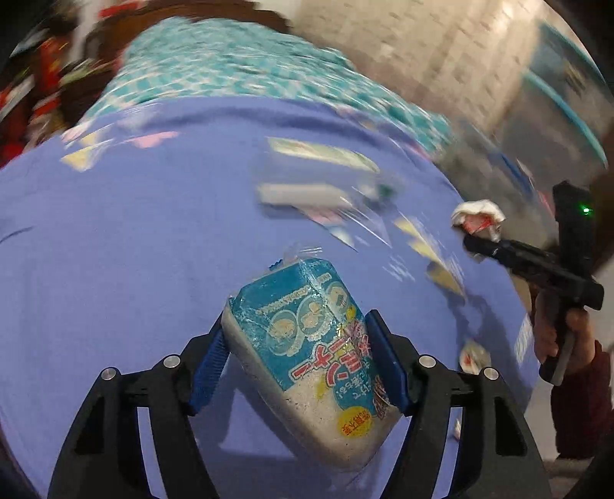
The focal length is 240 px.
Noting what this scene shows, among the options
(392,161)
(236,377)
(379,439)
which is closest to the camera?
(379,439)

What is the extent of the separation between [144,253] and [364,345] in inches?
6.87

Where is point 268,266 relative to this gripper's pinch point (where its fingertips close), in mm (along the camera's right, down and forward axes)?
(-27, -29, 64)

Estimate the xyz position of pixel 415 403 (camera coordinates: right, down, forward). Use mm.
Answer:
(35, 45, 57)

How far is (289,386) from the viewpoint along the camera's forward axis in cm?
8.3

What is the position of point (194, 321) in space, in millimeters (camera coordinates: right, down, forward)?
(-75, 43, 149)

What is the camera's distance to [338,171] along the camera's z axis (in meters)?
0.233

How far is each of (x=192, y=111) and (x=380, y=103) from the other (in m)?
0.762

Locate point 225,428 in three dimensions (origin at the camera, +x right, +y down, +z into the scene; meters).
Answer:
(-0.048, 0.106, 0.115)

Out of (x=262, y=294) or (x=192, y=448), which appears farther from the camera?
(x=262, y=294)

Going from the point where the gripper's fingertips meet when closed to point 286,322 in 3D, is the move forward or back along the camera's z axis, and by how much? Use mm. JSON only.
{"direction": "back", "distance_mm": 37}

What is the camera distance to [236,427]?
11.8cm

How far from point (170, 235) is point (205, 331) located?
9.0 cm

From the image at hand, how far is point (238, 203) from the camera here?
227 mm

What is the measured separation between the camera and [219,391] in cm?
12.8

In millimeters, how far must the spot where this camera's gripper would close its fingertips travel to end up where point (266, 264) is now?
77

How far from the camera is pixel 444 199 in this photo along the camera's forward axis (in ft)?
1.370

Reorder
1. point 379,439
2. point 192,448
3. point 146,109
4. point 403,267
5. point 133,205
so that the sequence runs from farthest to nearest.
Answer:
point 146,109
point 403,267
point 133,205
point 379,439
point 192,448

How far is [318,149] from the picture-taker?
0.225 m

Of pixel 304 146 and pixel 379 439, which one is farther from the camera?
pixel 304 146

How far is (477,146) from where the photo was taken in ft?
1.518

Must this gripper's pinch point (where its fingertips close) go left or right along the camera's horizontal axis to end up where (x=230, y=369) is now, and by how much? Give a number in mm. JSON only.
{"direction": "left", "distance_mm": 47}

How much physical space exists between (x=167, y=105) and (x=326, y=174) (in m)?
0.333

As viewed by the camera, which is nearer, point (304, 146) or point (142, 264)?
point (142, 264)

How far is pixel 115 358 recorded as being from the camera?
11.2 cm

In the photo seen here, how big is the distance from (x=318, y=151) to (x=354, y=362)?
0.201 metres

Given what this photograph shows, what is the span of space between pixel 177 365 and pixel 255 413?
0.087 metres
